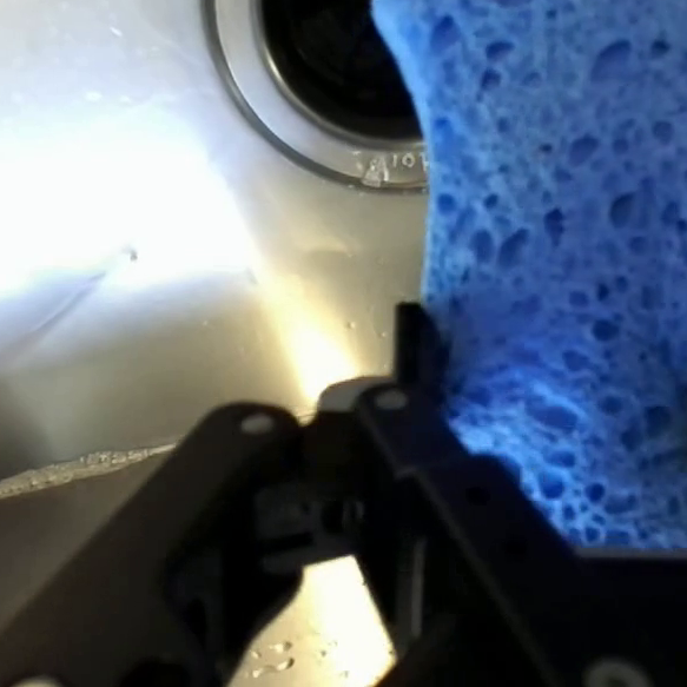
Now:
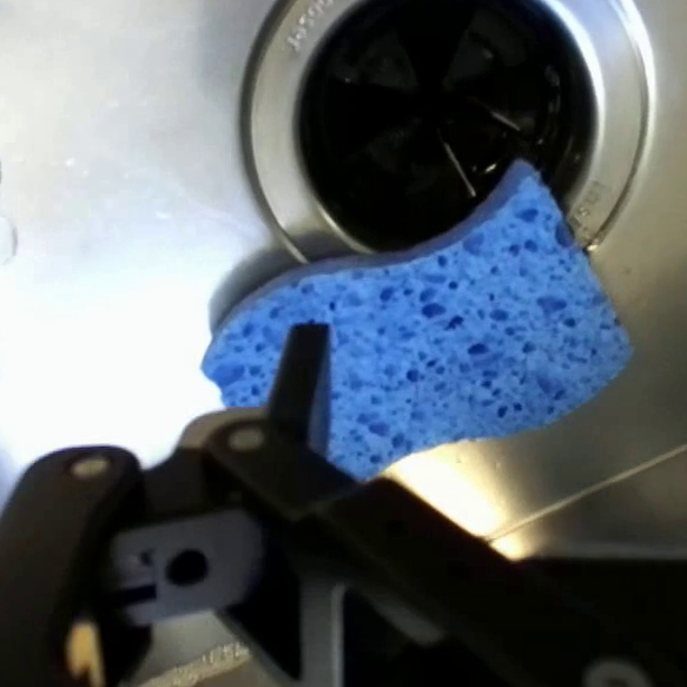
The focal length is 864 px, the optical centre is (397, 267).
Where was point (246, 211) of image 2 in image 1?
[197, 45]
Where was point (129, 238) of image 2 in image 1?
[77, 47]
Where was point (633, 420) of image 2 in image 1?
hidden
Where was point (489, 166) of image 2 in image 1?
hidden
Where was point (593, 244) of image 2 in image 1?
hidden
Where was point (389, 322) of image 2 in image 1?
moved
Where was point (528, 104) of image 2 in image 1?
hidden
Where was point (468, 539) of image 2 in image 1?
on the gripper
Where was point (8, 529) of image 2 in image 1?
on the gripper
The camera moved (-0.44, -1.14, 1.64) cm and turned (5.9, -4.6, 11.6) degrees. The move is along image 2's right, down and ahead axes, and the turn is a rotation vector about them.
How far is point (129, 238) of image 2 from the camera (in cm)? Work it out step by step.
Same point in image 1: (77, 47)
Lens distortion: small
Corrected for the turn = (77, 47) rotated by (-5.9, 4.6, -11.6) degrees = (131, 202)
Disparity in y = 202 − 238 = -36 px
Pixels from centre = 202 − 267 = -65 px
Depth = (focal length × move down − pixels from centre × move ahead) / disparity = (864 × (-1.14) − (-65) × 1.64) / (-36) = (-984.96 − (-106.6)) / (-36) = -878.36 / (-36) = 24.4 cm
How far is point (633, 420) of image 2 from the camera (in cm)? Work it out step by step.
Same point in image 1: hidden, so can't triangulate
Estimated depth ≈ 29.2 cm
